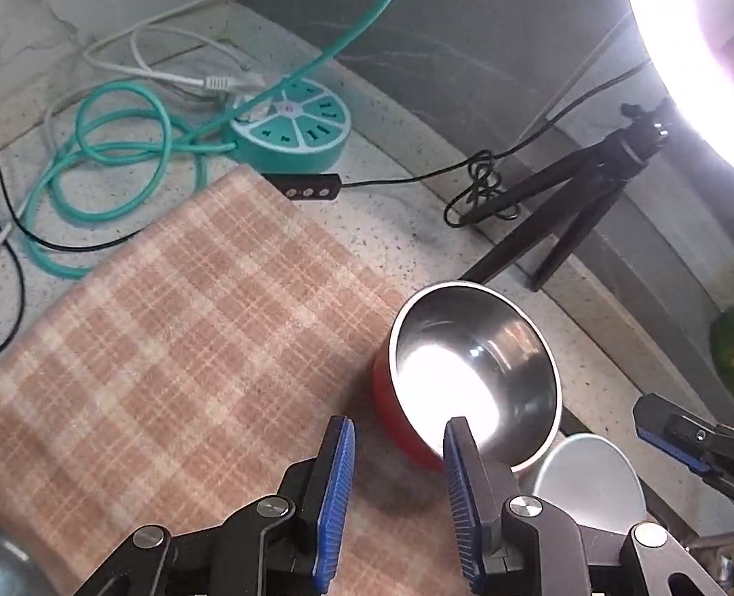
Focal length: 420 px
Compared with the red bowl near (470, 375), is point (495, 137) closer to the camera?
no
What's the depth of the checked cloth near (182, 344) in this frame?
approx. 0.215 meters
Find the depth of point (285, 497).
approx. 0.082 meters
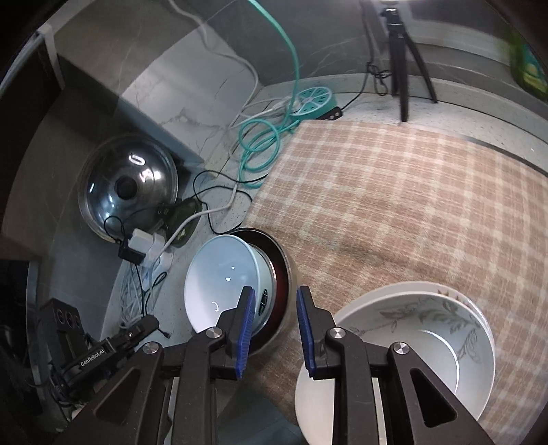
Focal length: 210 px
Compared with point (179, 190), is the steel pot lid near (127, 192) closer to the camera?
yes
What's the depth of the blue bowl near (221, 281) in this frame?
approx. 0.223 meters
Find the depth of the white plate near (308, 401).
approx. 0.147 meters
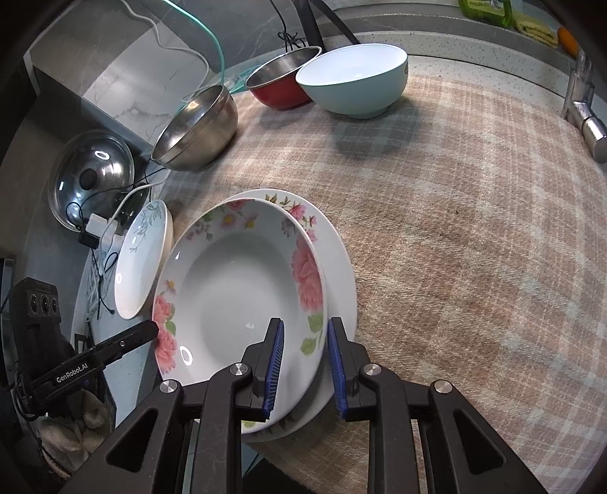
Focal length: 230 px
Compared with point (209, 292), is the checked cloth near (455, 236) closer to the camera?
yes
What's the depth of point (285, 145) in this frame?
approx. 0.232 meters
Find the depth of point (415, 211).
approx. 0.151 meters
